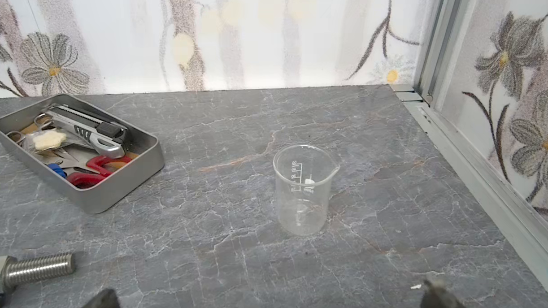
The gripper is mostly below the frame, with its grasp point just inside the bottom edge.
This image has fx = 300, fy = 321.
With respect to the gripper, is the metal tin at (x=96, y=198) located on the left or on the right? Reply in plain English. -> The lateral correction needed for the metal tin is to the left.
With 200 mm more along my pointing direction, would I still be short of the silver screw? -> no
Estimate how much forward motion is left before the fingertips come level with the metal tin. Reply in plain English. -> Along the tool axis, the metal tin sits beyond the tool tip by 156 mm.
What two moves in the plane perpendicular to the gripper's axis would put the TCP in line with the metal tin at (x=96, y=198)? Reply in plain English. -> To line the gripper up with the metal tin at (x=96, y=198) in its own frame, it should move 152 mm left and 82 mm down.
